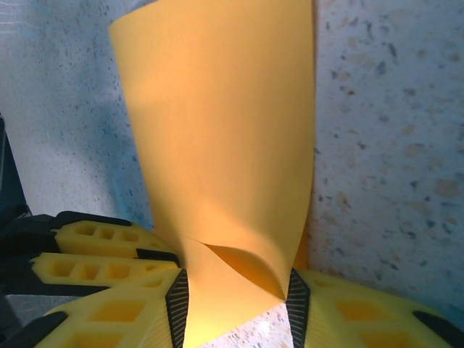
| the paper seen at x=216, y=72 horizontal offset from tool tip | left: 0.7 cm |
| axial distance tip to the paper | 3.6 cm |
